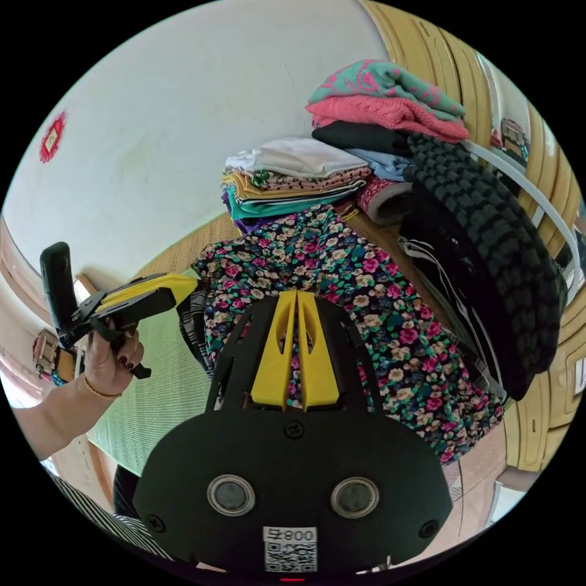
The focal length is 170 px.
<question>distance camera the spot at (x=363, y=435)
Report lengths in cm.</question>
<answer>Around 4cm</answer>
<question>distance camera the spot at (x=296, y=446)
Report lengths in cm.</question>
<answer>Around 4cm</answer>
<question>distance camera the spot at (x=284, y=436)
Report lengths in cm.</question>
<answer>Around 4cm</answer>
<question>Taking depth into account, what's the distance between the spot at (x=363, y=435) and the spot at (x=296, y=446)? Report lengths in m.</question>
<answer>Around 0.02m</answer>
